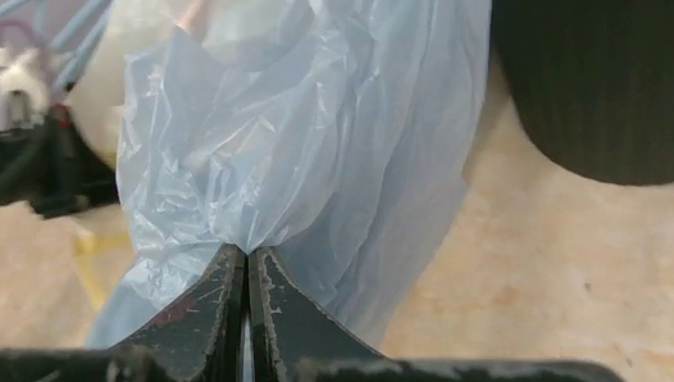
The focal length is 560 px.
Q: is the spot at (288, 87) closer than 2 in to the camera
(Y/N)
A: N
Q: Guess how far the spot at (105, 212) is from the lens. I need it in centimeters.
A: 51.4 cm
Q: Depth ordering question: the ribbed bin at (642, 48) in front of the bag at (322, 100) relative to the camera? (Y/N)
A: N
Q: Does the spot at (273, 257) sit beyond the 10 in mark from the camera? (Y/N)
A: N
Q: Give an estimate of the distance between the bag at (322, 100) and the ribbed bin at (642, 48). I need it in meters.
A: 0.246 m
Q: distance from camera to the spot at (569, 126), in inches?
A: 16.4 in
